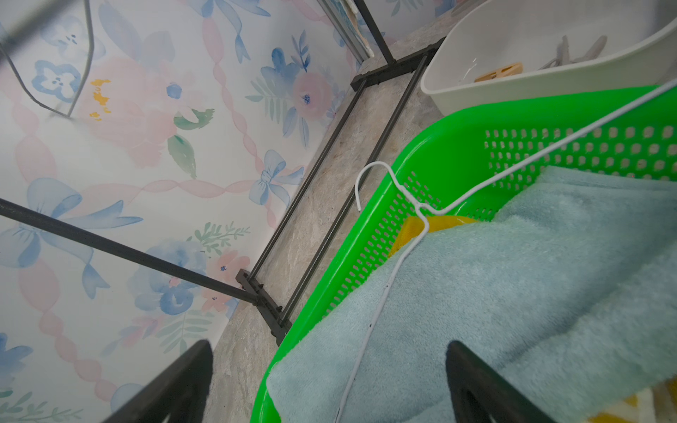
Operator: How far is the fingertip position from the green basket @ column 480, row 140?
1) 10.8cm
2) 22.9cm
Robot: 2
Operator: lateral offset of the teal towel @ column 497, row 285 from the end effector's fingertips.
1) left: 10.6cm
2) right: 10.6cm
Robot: 2
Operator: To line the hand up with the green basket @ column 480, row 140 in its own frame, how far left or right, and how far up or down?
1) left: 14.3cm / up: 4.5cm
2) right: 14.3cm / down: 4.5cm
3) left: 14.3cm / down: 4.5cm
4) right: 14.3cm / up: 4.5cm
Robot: 4
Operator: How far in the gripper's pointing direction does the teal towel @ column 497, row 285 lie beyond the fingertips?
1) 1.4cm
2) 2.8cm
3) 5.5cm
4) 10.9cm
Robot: 3
